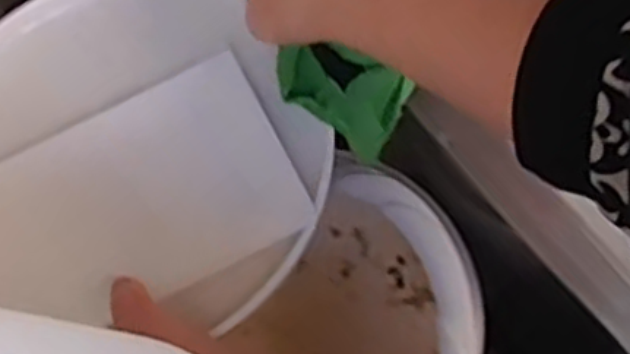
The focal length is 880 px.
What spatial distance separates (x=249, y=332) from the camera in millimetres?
658

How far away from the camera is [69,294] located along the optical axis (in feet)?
1.672

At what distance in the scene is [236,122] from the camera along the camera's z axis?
54.0 centimetres

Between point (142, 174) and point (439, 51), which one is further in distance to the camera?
point (142, 174)

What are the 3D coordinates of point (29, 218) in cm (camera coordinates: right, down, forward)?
(-17.6, 2.6, 54.2)

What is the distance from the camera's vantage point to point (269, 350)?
644 millimetres

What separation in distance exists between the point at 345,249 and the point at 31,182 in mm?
221

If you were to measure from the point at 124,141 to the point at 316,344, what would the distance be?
200 millimetres

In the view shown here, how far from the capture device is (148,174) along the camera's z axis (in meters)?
0.545

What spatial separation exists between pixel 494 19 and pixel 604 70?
0.259 ft

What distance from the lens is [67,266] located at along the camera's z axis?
0.521 metres

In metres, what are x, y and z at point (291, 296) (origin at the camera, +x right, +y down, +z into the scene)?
(-0.017, 0.088, 0.648)

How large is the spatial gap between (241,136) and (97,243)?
0.355 ft

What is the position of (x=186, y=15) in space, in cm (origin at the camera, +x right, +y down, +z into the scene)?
(-8.7, -10.9, 59.0)

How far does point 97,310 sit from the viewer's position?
0.500 m

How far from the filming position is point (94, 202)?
543mm

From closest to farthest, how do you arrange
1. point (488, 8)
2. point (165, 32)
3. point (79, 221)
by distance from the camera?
point (488, 8) < point (79, 221) < point (165, 32)

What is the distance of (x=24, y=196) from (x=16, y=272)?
0.177 feet

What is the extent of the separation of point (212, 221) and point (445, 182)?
18.2cm

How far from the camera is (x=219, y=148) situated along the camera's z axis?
1.768ft

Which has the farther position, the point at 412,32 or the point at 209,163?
the point at 209,163

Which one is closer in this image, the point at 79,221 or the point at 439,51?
the point at 439,51

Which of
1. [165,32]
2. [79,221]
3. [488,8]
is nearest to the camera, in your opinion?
[488,8]
